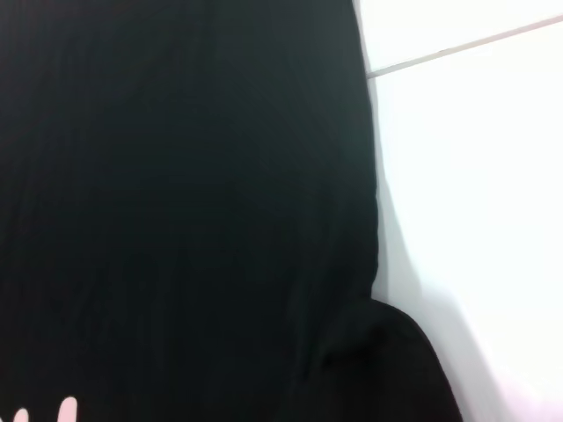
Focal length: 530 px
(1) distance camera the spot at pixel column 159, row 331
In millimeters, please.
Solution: around 290 millimeters
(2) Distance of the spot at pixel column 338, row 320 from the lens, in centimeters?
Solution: around 24.4 centimeters
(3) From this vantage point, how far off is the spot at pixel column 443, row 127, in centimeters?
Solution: around 26.6 centimeters
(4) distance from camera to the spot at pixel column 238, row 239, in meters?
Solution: around 0.293 meters
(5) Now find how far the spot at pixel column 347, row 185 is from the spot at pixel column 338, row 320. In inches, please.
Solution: around 2.8 inches
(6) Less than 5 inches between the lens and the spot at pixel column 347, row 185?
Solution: nope
